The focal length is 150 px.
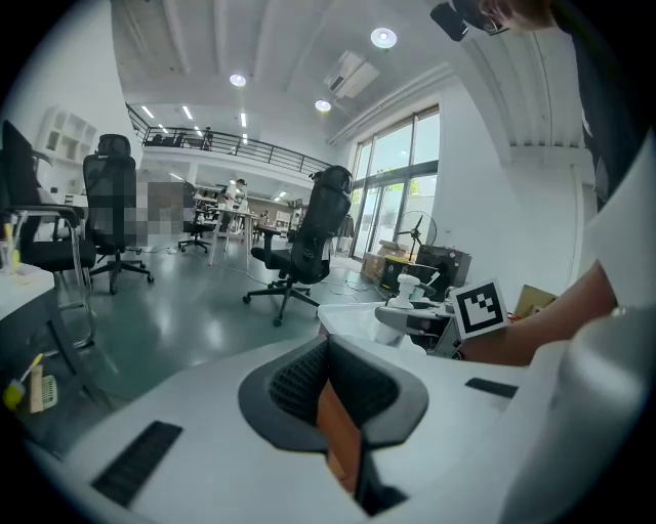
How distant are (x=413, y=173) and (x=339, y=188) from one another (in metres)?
3.416

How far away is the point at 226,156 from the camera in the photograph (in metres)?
4.340

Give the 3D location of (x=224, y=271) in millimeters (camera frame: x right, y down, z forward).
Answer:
(-1305, 150, 1761)

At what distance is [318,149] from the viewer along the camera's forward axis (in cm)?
603.6

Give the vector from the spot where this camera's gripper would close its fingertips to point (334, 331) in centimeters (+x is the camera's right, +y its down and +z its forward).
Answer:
(0.8, 11.9, 24.4)

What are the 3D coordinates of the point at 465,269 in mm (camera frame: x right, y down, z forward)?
(1837, 131, 1670)

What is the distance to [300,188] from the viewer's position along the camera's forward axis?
6.449 metres

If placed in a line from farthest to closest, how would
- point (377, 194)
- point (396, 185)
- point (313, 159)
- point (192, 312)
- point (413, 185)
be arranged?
point (313, 159), point (377, 194), point (396, 185), point (413, 185), point (192, 312)

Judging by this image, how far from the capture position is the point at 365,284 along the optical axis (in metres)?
2.649

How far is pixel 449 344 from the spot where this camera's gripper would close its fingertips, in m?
0.177

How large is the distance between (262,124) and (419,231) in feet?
22.108

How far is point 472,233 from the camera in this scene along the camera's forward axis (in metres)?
1.960

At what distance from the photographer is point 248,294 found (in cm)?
123.3

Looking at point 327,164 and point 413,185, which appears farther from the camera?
point 327,164

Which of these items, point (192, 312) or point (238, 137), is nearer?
point (192, 312)

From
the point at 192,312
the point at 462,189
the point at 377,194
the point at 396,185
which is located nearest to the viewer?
the point at 192,312

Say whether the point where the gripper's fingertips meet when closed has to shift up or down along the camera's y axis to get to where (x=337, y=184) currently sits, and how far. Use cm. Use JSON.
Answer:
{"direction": "up", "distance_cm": 57.4}

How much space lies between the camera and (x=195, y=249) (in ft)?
7.702

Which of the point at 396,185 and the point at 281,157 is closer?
the point at 396,185

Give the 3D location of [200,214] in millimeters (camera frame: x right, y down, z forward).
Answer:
(-2135, -765, 2122)

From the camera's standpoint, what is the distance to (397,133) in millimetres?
3799

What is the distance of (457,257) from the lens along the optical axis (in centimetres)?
154.3

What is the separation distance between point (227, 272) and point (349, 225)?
14.068 ft

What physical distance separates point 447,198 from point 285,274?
303.8 centimetres

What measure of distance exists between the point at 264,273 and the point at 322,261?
1.219 m

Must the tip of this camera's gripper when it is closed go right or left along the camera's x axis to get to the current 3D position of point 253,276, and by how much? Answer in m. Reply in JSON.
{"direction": "left", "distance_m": 0.939}

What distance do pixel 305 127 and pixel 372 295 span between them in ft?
23.282
